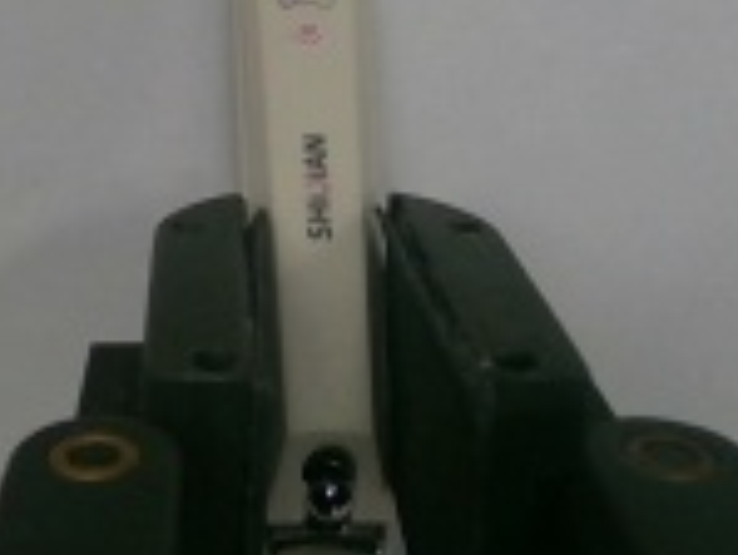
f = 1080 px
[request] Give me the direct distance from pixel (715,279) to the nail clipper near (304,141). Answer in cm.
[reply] About 5.1cm.
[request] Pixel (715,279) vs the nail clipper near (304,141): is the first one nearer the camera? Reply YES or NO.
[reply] NO.
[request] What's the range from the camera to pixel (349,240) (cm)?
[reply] About 9.4cm from the camera.
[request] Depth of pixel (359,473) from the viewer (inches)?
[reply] Depth: 3.5in.
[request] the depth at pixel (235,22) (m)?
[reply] I'd say 0.115m.
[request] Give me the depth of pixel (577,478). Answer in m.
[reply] The depth is 0.073m.
